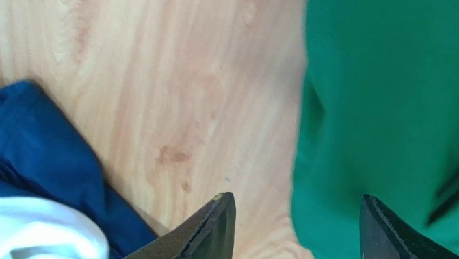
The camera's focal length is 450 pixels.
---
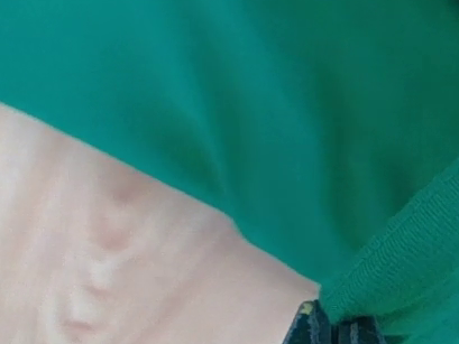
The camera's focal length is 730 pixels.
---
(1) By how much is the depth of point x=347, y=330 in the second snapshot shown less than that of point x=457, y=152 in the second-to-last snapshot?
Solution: 2.9 cm
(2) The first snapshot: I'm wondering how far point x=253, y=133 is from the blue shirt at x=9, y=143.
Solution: 15.6 cm
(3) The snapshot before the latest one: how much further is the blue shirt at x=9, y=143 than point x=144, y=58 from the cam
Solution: 4.8 cm
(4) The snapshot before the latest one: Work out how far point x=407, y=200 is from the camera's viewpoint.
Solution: 15.6 cm
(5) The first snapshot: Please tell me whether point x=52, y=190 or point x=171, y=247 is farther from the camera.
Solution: Point x=52, y=190
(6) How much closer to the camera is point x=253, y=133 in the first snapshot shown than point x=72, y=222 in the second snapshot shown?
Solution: 4.5 cm
